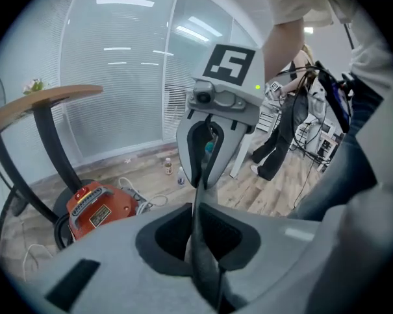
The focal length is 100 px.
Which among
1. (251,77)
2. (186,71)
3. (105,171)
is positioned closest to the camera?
(251,77)

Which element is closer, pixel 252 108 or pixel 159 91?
pixel 252 108

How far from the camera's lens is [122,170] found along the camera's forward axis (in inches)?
33.74

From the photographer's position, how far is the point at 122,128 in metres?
0.94

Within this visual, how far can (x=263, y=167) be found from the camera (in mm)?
1011

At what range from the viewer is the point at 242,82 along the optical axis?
85mm

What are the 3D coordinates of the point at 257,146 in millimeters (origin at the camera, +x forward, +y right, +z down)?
(1834, 1242, -204)

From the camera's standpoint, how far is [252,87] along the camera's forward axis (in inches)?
3.22

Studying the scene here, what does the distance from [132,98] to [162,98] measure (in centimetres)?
35.9

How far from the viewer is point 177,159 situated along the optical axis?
1152 millimetres

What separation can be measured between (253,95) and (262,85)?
15 mm

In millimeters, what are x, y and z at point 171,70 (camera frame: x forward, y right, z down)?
(917, -291, -1033)

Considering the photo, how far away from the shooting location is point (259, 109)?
0.11 metres

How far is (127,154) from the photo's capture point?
1071 mm

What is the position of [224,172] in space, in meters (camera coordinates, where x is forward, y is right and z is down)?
(1.052, 0.307, 0.176)

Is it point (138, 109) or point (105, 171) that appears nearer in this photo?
point (105, 171)

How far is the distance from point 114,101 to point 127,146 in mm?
559

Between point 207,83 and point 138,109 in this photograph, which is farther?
point 138,109

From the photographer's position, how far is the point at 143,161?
3.373ft

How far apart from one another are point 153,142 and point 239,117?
4.430 ft

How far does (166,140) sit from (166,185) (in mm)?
781

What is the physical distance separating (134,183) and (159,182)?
22.3 centimetres

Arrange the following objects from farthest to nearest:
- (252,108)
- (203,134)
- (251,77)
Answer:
(203,134) → (252,108) → (251,77)
